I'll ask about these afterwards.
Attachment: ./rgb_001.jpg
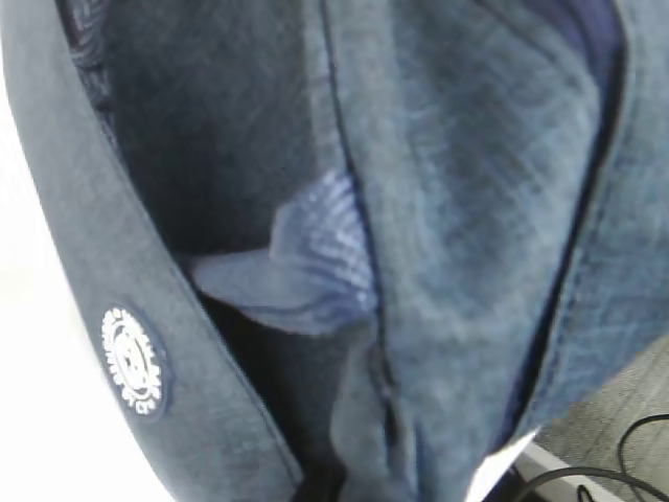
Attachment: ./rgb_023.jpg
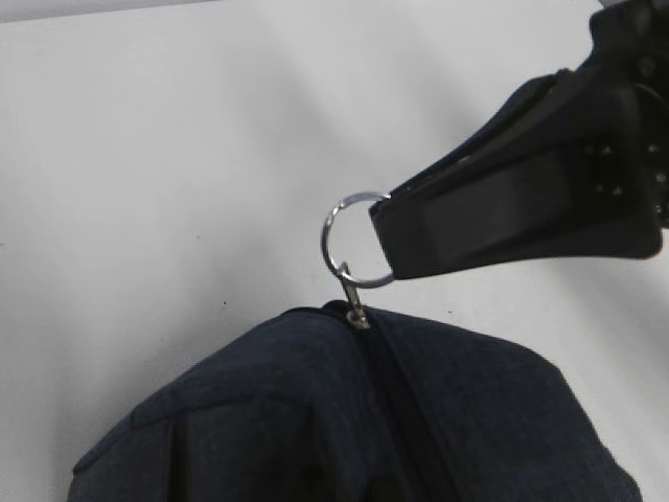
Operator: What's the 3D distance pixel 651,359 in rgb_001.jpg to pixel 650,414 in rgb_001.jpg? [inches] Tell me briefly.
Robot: About 4.1 in apart.
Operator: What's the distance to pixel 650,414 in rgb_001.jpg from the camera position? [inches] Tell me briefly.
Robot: Close to 38.9 in.
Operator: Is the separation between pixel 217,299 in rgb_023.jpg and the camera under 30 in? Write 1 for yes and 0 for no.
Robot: 1
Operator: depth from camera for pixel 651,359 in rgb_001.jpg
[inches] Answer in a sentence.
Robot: It's 39.7 in away.
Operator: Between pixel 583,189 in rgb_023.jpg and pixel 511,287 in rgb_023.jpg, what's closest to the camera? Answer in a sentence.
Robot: The nearer one is pixel 583,189 in rgb_023.jpg.
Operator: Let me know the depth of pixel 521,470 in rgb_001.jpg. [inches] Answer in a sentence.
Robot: It's roughly 24.3 in from the lens.
